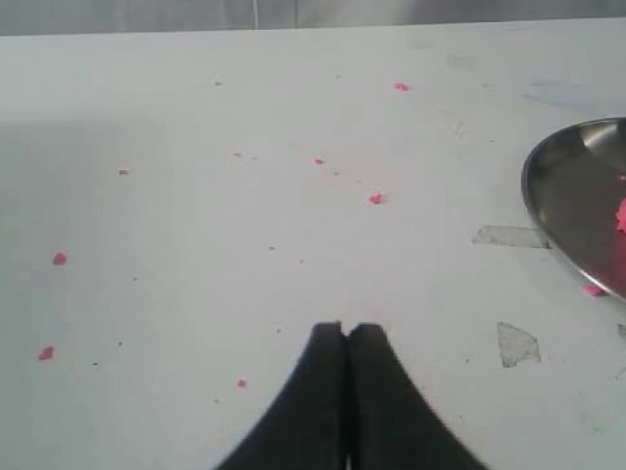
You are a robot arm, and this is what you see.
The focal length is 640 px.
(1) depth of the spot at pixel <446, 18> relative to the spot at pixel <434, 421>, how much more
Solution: Around 716 millimeters, I think.
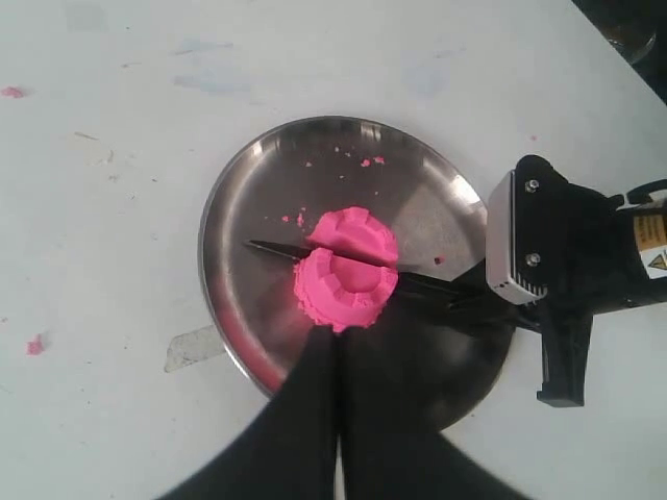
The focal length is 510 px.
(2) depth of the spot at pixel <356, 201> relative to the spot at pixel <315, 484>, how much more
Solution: Around 369 millimeters, I think.
